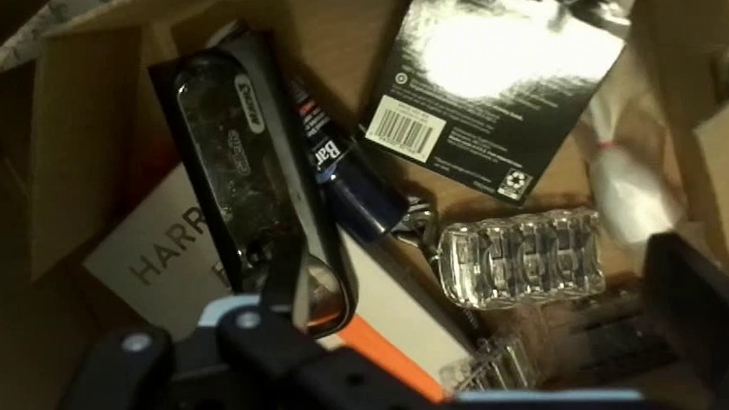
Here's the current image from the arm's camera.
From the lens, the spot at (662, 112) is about 30.6cm away.
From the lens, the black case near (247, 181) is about 28.7cm away.
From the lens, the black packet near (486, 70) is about 28.3cm away.
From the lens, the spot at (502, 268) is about 32.5cm away.
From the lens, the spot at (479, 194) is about 33.0cm away.
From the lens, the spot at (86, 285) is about 34.9cm away.
